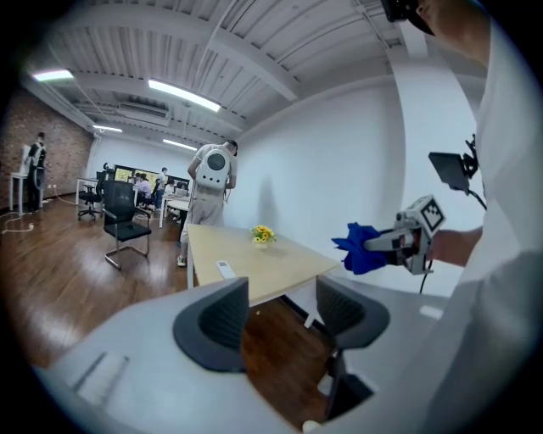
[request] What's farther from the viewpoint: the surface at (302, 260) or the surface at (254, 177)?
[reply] The surface at (254, 177).
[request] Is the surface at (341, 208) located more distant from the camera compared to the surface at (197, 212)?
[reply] No.
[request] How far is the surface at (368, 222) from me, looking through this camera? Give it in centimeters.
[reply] Around 82.1 cm.
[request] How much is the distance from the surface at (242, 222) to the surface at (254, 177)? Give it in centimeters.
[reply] Around 83.0 cm.
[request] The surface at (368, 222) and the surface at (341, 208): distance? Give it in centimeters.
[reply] Around 25.0 cm.
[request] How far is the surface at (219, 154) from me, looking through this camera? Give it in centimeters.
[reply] Around 112.8 cm.
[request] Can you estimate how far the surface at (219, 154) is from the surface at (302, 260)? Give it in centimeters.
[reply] Around 120.9 cm.
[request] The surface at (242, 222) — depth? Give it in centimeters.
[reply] Around 227.3 cm.
